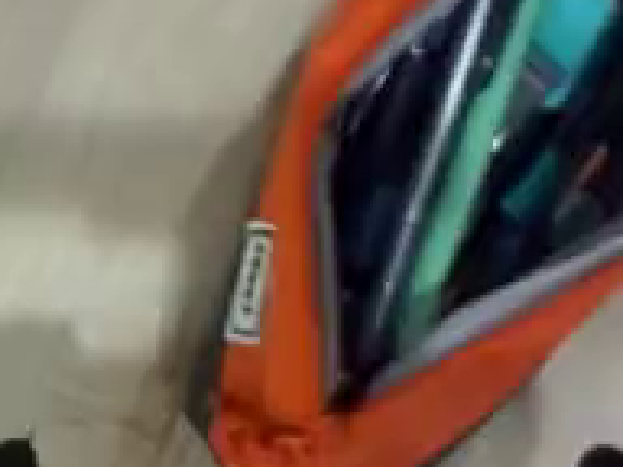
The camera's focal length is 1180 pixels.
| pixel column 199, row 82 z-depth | 40.8 centimetres |
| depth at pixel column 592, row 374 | 42.0 centimetres |
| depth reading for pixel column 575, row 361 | 41.9 centimetres |
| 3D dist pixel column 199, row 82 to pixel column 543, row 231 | 12.0 centimetres |
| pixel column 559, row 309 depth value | 33.2 centimetres |
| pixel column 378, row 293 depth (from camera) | 37.2 centimetres |
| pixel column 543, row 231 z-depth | 38.0 centimetres |
